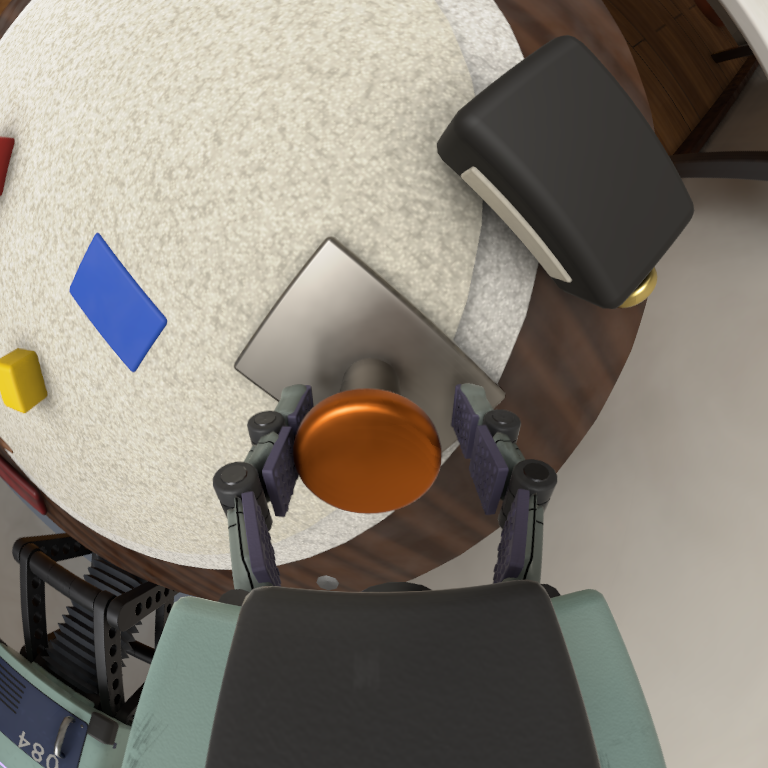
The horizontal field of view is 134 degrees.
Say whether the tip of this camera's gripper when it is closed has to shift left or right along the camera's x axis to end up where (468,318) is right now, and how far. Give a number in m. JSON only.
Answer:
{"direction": "right", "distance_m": 0.046}

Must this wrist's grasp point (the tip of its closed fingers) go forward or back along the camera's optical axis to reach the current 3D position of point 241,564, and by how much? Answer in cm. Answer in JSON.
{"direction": "back", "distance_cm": 7.2}

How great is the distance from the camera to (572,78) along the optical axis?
2.47 inches

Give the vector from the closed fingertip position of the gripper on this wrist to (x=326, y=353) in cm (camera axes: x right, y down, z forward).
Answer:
(-2.9, -3.2, 2.6)

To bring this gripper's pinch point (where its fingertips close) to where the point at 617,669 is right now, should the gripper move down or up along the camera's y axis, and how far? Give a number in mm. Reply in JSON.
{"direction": "down", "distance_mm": 27}

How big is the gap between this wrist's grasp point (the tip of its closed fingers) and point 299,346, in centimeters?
6.1

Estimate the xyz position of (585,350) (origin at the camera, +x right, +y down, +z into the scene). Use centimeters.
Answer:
(13.1, -2.2, 18.4)

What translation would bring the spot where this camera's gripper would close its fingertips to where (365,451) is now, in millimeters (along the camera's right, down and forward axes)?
(-6, 6, -31)

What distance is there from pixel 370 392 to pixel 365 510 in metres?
0.050

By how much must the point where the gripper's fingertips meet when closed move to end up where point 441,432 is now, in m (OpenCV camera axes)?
(0.034, 0.012, 0.049)

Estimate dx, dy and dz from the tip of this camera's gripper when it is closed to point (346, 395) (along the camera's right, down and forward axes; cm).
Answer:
(-1.2, -1.3, -3.4)

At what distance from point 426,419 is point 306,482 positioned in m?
0.050

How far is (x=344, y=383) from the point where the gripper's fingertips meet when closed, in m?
0.028

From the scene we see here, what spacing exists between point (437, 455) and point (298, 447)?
0.158 feet

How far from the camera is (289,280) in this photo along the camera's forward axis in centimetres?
15.5

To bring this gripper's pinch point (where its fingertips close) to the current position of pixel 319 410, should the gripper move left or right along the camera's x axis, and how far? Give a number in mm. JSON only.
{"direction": "left", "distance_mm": 21}

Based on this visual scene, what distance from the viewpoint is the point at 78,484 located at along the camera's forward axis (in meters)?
0.229

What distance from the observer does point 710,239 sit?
464 millimetres

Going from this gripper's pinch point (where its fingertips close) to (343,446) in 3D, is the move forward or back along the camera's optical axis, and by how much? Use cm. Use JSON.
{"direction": "back", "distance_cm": 3.2}

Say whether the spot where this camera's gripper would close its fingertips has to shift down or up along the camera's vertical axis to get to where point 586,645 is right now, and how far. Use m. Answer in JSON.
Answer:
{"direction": "down", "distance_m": 0.024}
